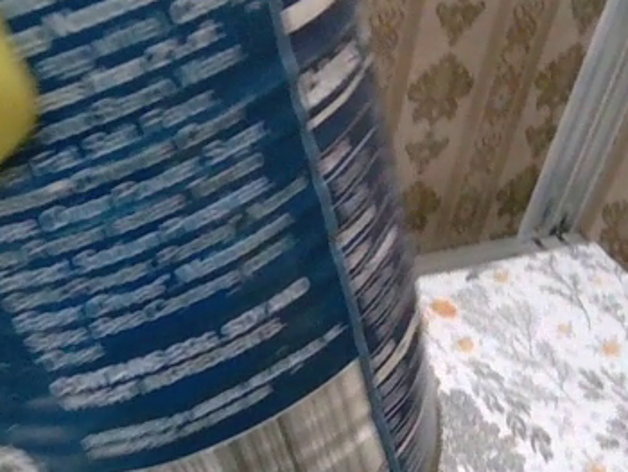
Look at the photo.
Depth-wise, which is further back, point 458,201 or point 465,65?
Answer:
point 458,201
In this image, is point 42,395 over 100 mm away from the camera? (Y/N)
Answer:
N
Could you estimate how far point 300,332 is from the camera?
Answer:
82 mm
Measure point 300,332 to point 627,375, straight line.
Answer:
614 mm
